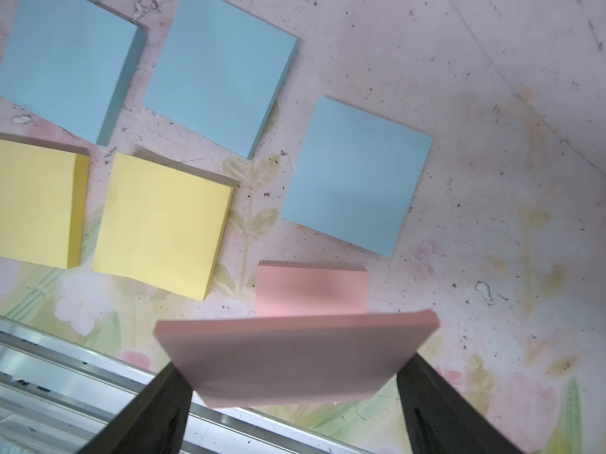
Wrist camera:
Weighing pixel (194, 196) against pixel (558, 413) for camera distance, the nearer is pixel (194, 196).
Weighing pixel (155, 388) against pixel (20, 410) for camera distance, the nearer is pixel (155, 388).
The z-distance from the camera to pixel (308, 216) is 167 millimeters.
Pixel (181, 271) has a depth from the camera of 169 millimeters.
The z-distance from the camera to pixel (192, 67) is 158 millimeters.
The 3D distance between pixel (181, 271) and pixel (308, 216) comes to 92 millimeters.
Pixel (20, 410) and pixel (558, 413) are 399 millimeters apart.
